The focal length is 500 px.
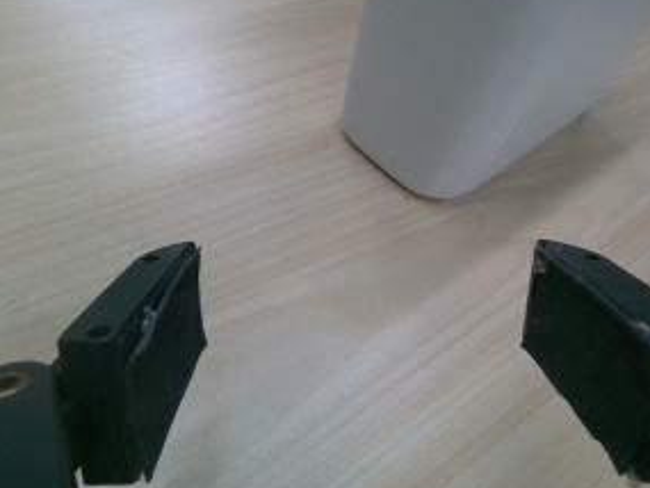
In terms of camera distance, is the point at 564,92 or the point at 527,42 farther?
the point at 564,92

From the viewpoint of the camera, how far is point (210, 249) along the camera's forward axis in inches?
6.93

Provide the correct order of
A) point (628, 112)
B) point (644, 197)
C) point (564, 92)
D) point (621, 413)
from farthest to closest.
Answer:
point (628, 112) > point (644, 197) > point (564, 92) > point (621, 413)

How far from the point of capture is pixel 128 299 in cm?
7.5

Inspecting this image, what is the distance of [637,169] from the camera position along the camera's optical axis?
24.8 cm

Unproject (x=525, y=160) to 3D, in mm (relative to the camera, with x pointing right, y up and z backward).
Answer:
(96, 40, -237)

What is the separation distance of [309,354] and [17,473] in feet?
0.372

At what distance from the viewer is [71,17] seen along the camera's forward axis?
242mm

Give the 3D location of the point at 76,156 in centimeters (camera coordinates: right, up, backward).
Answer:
(-9.6, 3.4, -19.0)

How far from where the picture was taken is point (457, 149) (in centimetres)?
18.4

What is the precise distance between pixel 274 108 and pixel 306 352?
120 millimetres

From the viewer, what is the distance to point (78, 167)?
0.187 metres

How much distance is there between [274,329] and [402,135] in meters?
0.089

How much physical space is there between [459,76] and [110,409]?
0.473 feet

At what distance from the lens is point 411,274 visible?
0.610 ft

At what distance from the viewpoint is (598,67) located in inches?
8.62

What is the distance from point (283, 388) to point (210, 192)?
0.082 meters

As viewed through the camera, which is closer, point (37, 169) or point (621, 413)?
point (621, 413)

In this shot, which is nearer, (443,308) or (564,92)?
(443,308)

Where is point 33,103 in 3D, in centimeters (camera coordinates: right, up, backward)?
(-12.1, 5.8, -20.2)

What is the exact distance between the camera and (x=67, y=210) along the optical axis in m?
0.175

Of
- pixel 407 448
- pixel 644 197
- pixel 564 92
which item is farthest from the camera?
pixel 644 197

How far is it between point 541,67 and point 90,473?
0.536ft
